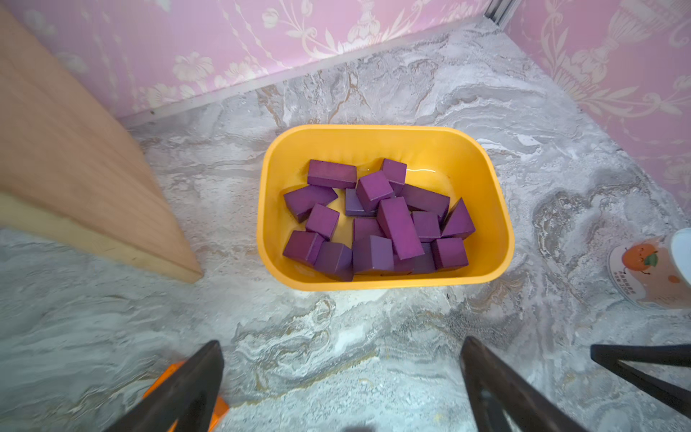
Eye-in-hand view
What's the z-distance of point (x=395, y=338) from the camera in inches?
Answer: About 10.0 inches from the camera.
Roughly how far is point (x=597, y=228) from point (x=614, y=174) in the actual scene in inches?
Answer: Approximately 4.1 inches.
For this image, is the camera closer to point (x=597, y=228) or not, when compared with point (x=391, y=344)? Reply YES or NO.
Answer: NO
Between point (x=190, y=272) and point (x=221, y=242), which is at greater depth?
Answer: That would be point (x=221, y=242).
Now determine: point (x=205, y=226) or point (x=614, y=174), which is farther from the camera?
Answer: Point (x=614, y=174), it's more distant.
